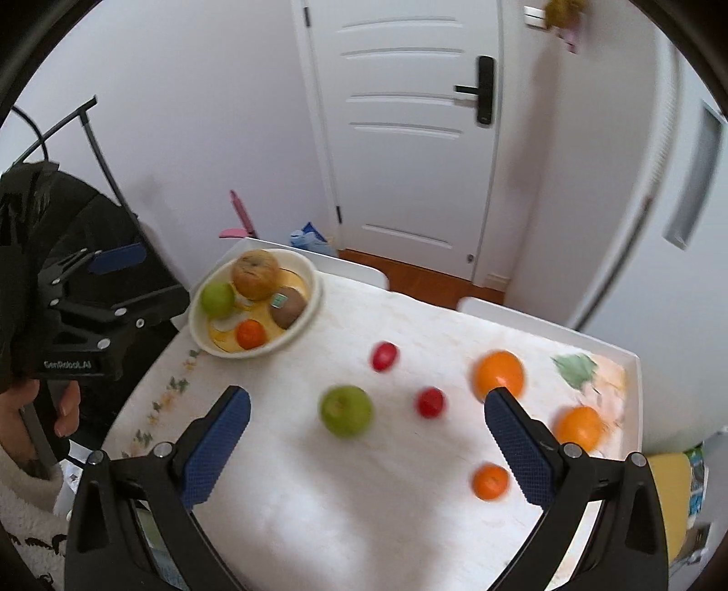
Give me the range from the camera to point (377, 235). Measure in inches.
57.6
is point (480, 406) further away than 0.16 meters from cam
Yes
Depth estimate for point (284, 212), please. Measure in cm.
115.8
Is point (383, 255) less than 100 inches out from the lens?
Yes
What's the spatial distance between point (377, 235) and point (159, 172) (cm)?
111.3
